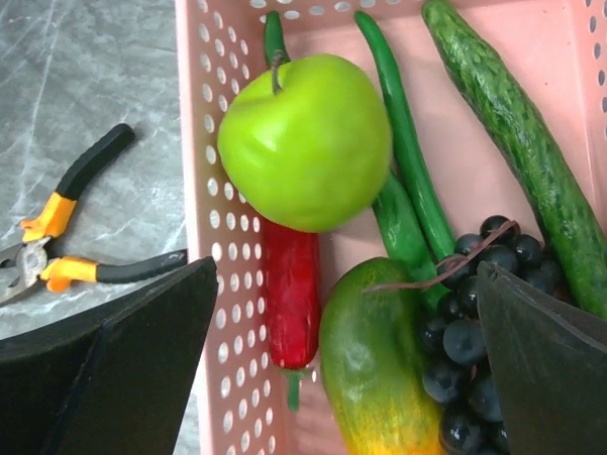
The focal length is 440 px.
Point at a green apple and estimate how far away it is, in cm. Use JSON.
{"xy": [306, 133], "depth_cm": 17.2}
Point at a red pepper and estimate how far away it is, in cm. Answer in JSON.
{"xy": [291, 246], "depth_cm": 23.6}
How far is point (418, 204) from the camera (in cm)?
24.0
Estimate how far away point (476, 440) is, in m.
0.172
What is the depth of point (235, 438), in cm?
19.5
